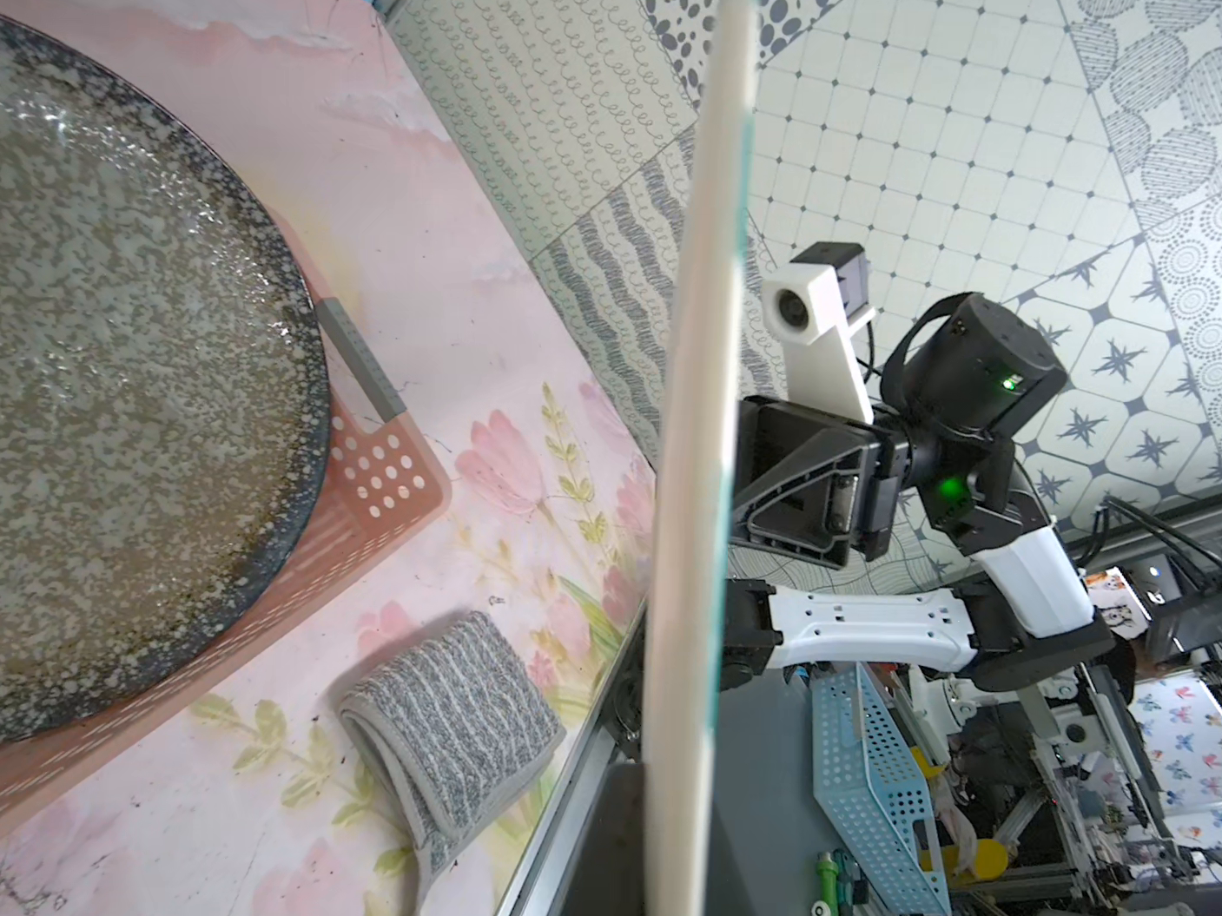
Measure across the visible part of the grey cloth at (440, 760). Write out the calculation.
Real size: about 12.1 cm
Endpoints: (380, 667), (484, 827)
Size in pixels = sqrt((484 - 380)^2 + (827 - 667)^2) = 191 px
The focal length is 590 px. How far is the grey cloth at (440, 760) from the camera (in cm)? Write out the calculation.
Distance from the camera = focal length * real size / size in pixels = 590 * 12.1 / 191 = 37.4 cm
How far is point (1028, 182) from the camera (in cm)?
61.7
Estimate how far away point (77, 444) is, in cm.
26.8
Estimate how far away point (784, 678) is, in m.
0.88
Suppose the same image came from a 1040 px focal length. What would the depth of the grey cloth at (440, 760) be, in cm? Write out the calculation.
Distance from the camera = focal length * real size / size in pixels = 1040 * 12.1 / 191 = 65.9 cm
